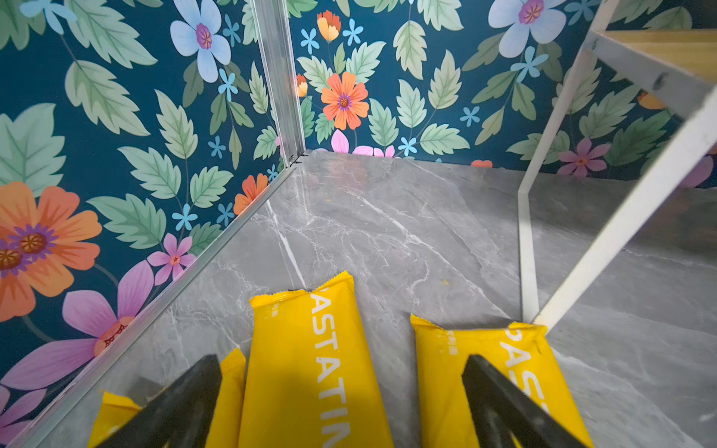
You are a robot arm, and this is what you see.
Q1. In image terms, is the bag at (312, 398) left of the end effector? Write 1 for yes and 0 for no.
A1. 1

Q2. Up or down, going by the wrist camera, to point the end effector at the bag at (312, 398)?
A2. down

Q3. Going 1cm along the direction the fingers point: short of the bag at (312, 398) still? Write 1 for yes and 0 for no.
A3. 1

